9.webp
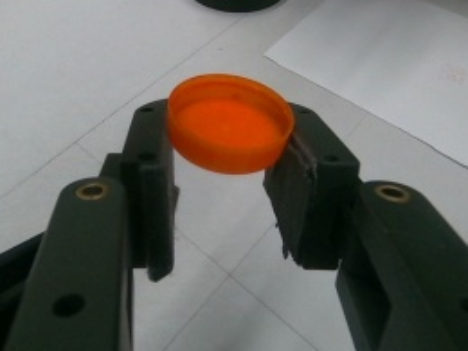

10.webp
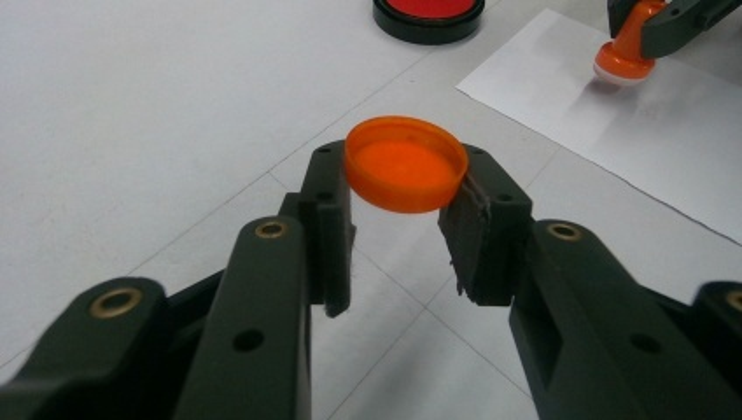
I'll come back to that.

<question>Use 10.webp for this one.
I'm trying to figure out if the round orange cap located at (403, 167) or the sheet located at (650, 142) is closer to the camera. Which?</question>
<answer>The round orange cap is closer to the camera.</answer>
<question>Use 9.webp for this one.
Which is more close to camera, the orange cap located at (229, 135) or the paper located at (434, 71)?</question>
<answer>Pretty sure it's the orange cap.</answer>
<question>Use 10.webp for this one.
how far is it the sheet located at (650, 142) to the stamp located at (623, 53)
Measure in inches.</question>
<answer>1.8 inches or so.</answer>
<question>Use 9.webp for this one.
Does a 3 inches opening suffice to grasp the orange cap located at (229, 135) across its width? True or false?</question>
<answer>true</answer>
